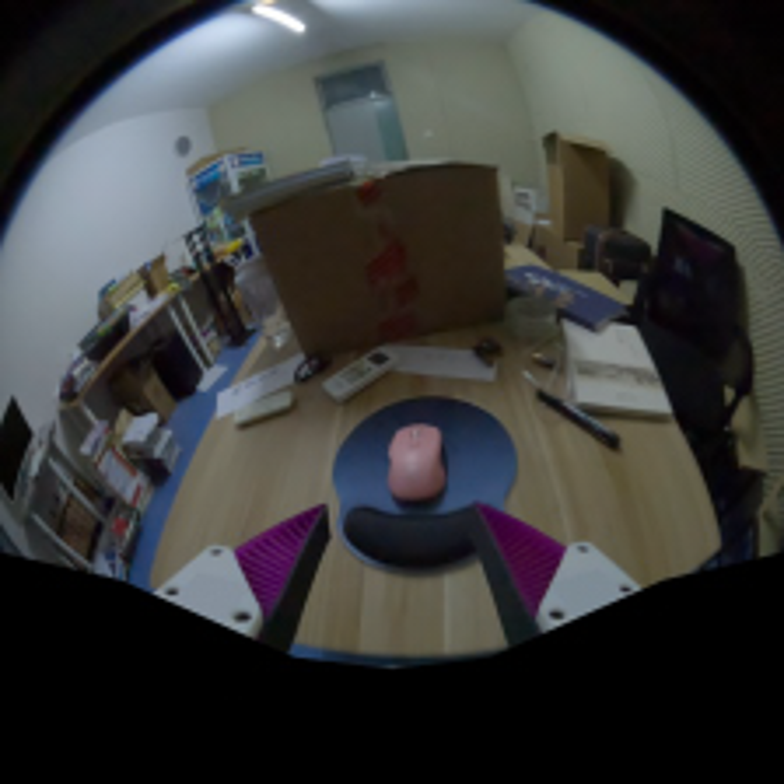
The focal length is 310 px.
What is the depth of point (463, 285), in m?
0.52
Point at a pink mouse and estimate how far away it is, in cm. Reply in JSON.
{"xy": [418, 470], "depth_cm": 32.3}
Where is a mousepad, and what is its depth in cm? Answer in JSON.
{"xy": [481, 460], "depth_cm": 35.5}
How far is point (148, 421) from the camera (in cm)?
131.4
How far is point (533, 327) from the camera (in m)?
0.50
